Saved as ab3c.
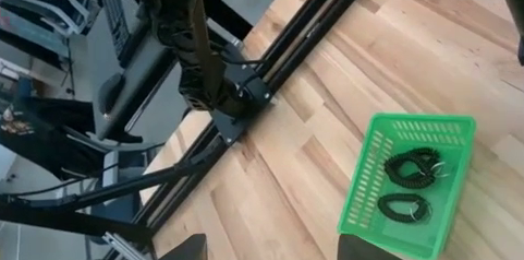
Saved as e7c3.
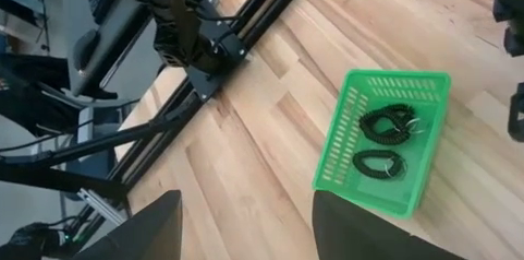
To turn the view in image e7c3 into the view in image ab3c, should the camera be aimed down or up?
Up
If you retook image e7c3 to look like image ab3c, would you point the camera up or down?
Up
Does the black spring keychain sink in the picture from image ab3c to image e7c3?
No
